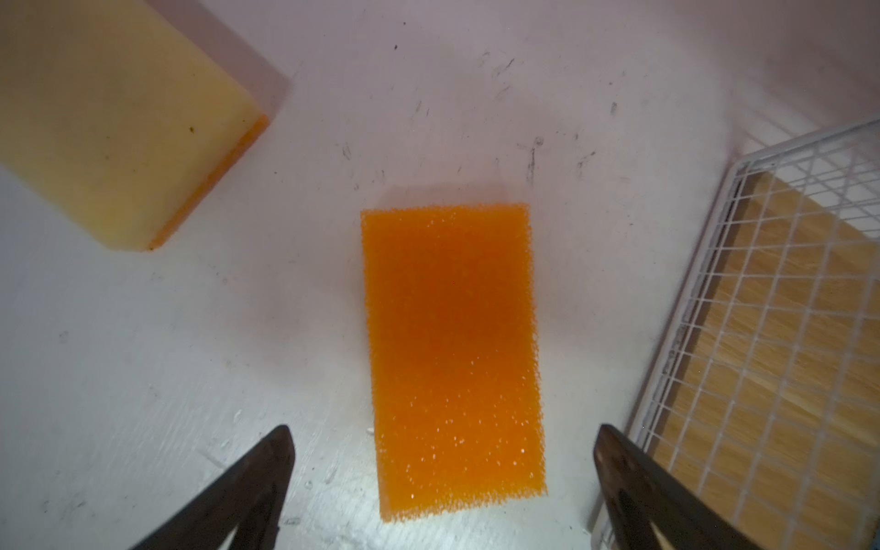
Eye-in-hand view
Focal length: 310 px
Give me the width of the orange sponge at pixel x=452, y=351, please.

roughly 68 mm

I'd like the real length of the orange sponge at pixel x=452, y=351, please.

roughly 117 mm

From where this photo was taken, how far away is the orange sponge at pixel x=452, y=351?

roughly 126 mm

